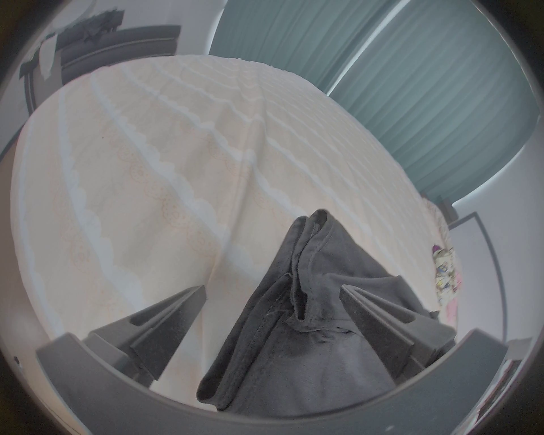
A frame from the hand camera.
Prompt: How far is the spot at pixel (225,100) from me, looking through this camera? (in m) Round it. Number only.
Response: 0.21

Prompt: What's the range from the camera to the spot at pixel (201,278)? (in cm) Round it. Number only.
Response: 9

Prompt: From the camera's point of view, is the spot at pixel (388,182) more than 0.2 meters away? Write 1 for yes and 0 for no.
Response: 1

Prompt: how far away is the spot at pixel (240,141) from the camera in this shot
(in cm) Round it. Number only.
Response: 17

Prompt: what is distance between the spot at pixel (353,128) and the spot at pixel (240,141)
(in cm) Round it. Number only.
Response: 67

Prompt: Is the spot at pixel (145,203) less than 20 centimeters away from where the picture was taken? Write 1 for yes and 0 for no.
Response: 1

